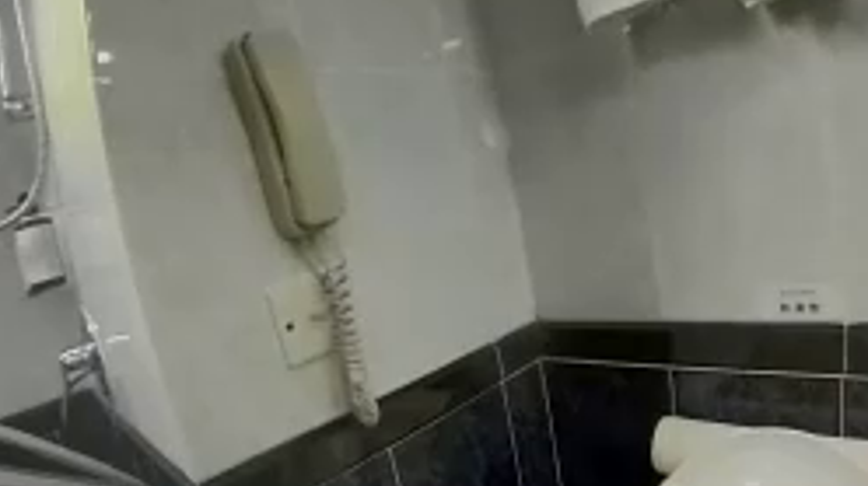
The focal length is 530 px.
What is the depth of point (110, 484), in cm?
18.9
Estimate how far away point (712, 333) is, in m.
0.663
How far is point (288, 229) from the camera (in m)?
0.535
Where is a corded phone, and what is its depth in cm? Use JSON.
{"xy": [271, 78], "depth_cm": 48.6}
